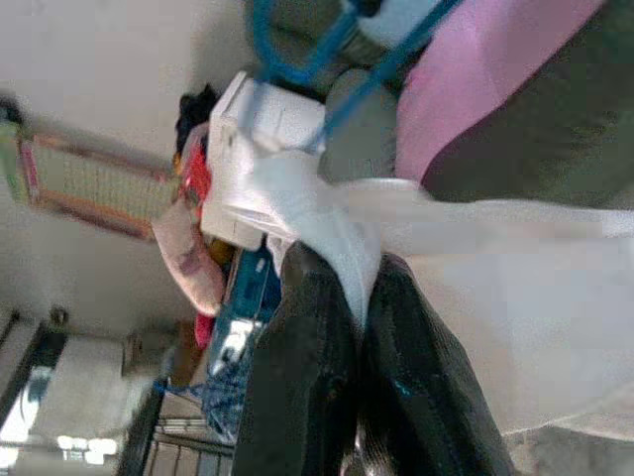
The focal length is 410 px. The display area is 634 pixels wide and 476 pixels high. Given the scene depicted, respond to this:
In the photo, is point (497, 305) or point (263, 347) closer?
point (263, 347)

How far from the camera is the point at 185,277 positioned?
4.272 ft

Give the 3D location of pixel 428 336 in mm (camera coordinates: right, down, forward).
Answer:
(17, 15, 63)

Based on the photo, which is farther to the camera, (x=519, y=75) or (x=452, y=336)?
(x=519, y=75)

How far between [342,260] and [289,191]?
2.4 cm

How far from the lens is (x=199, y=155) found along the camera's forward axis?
1.02 m

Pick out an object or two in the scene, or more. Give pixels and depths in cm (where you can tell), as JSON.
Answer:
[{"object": "blue hanger", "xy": [298, 60]}, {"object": "white garment", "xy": [475, 257], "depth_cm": 11.7}]

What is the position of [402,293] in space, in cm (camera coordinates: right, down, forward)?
(1.4, 0.9, 6.8)

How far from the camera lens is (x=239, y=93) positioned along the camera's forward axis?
3.347ft

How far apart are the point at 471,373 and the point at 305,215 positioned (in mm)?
42

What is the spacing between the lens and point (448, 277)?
0.368ft

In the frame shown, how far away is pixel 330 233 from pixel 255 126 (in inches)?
37.35

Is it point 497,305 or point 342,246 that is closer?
point 342,246

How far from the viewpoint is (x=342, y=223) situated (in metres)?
0.08

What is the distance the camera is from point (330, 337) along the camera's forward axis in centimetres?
6.1

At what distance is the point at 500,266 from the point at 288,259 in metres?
0.07

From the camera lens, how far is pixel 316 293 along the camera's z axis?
6.7 cm

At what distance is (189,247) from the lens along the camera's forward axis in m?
1.28
